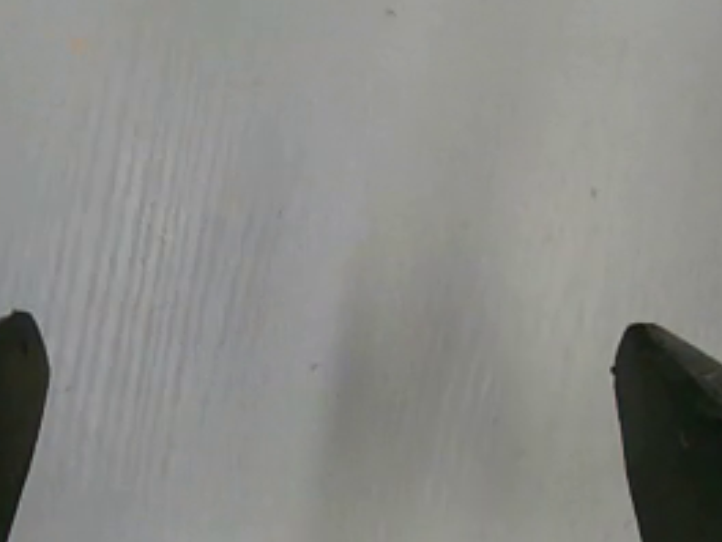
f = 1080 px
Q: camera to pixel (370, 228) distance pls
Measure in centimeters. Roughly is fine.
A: approximately 29 cm
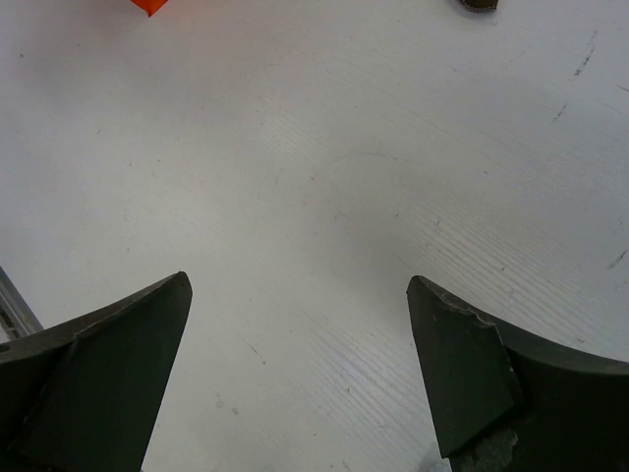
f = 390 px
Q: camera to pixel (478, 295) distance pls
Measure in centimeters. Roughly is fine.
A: approximately 26 cm
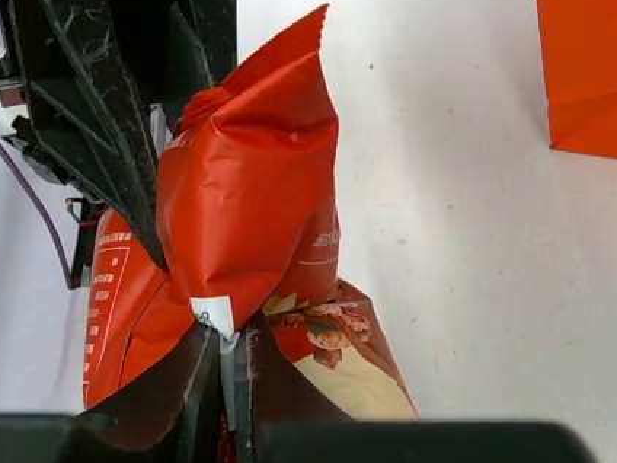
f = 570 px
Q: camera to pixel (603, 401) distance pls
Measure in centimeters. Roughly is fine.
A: approximately 34 cm
